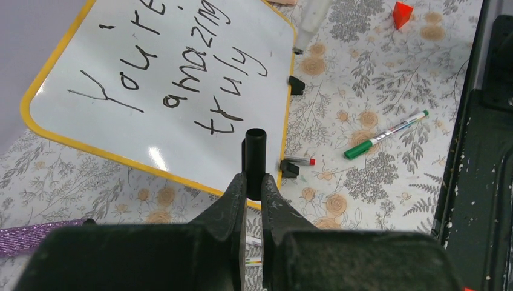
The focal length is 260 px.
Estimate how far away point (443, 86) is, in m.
0.408
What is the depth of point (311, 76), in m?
0.457
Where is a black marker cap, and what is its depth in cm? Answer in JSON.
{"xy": [255, 154], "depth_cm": 13.5}
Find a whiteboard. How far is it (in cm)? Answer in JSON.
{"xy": [164, 152], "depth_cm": 26.7}
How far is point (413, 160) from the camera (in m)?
0.362
